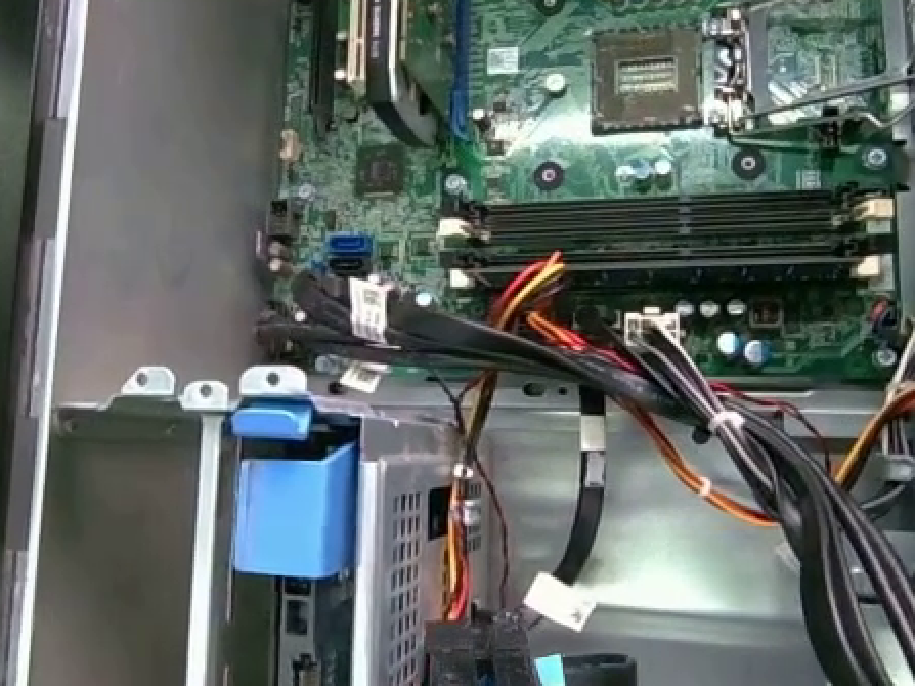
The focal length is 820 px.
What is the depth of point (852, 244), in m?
0.275
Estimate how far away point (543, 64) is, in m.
0.329
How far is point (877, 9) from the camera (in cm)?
28.8
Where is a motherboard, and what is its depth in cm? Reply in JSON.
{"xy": [602, 52], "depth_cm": 32.0}
